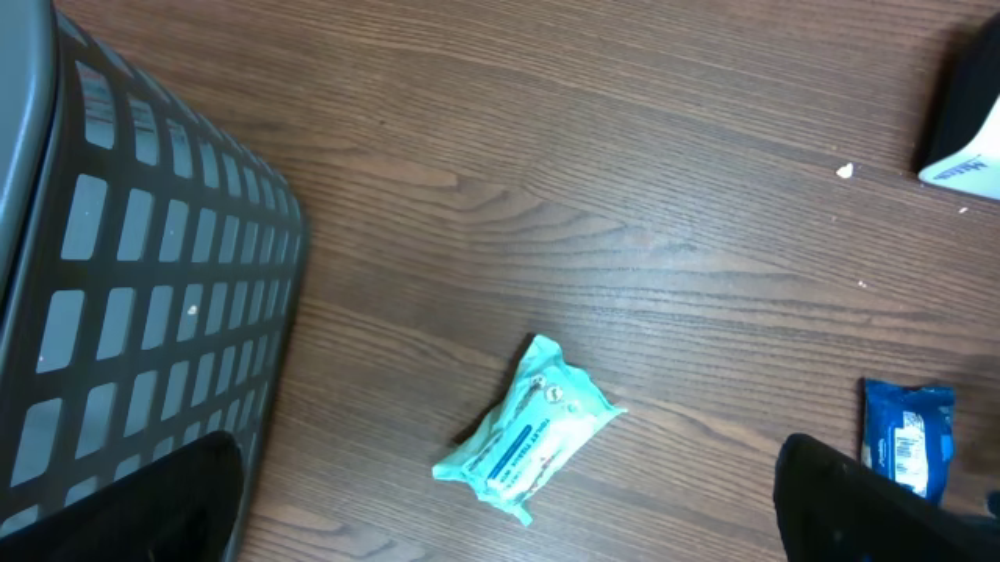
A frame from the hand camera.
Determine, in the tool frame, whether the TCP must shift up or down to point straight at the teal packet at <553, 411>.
In the end effector's frame, pointing straight at the teal packet at <553, 411> requires the gripper to move down.
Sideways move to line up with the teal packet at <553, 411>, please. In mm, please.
I'd say 36 mm right.
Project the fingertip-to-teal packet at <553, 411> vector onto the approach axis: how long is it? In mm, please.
About 210 mm.
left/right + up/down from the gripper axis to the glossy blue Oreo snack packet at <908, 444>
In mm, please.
The alignment correction needed for the glossy blue Oreo snack packet at <908, 444> in gripper coordinates is 281 mm right and 181 mm down.
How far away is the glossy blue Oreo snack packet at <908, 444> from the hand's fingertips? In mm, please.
The fingertips are 386 mm from the glossy blue Oreo snack packet at <908, 444>.
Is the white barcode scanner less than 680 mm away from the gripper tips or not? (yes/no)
yes
